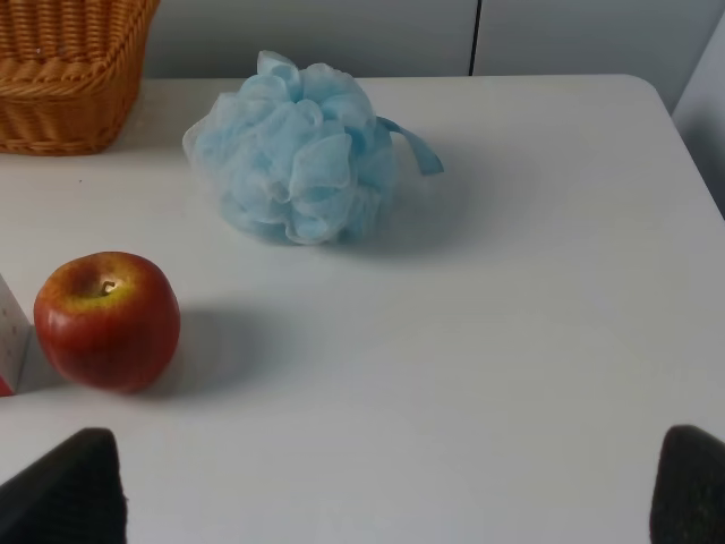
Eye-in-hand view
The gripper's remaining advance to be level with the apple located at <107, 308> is 23.7cm.
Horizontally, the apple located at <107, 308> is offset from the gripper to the left.
